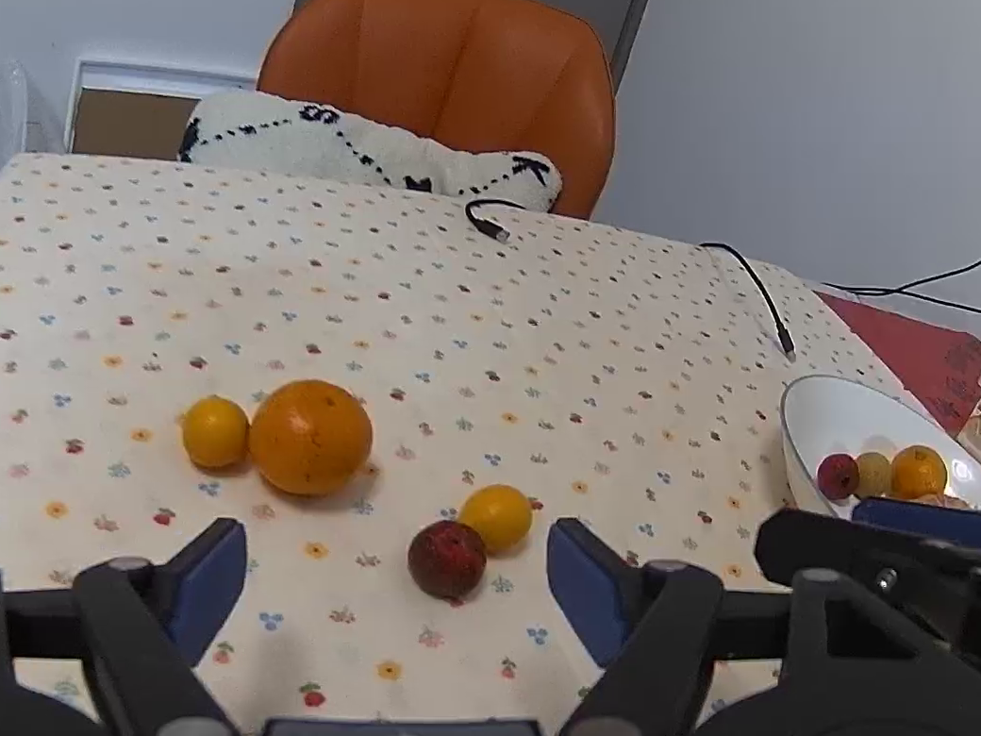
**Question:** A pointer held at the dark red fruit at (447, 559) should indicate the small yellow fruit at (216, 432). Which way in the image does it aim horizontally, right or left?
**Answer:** left

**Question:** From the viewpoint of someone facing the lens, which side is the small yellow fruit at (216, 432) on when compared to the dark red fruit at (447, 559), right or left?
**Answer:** right

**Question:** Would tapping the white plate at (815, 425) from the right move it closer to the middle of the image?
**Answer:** yes

